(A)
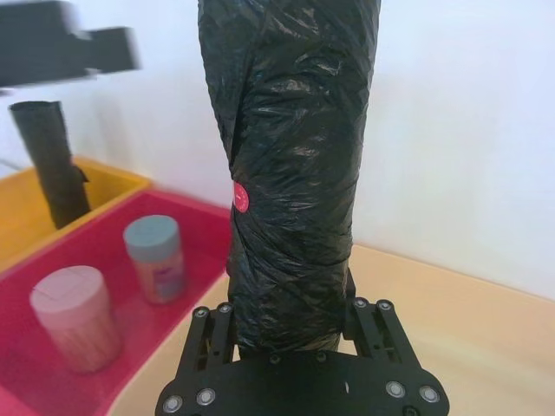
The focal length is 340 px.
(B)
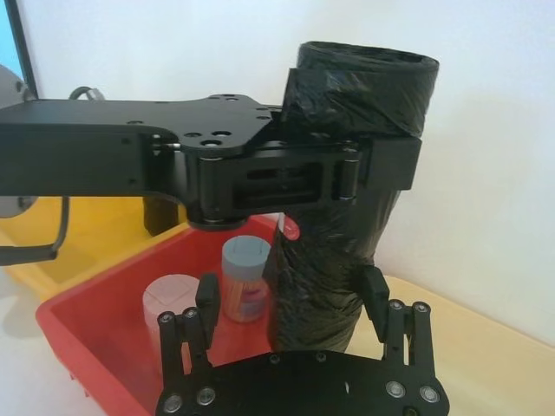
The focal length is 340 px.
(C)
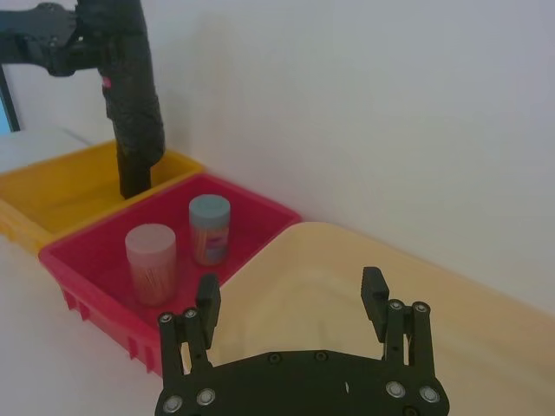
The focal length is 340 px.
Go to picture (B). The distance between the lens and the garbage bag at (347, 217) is 0.127 m.
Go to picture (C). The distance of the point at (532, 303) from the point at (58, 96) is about 0.853 m.
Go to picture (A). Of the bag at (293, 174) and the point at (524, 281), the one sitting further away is the point at (524, 281).
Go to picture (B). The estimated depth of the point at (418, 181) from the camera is 0.306 m.
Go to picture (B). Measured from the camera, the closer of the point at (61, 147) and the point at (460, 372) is the point at (61, 147).
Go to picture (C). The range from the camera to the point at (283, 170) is 0.448 m.
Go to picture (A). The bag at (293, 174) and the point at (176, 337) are 0.190 m apart.
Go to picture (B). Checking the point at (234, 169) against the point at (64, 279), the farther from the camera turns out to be the point at (64, 279).
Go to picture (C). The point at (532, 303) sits 0.339 m from the camera.
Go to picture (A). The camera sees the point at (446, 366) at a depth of 0.296 m.
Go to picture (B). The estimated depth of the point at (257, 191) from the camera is 0.114 m.
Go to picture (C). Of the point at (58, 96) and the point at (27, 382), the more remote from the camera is the point at (58, 96).
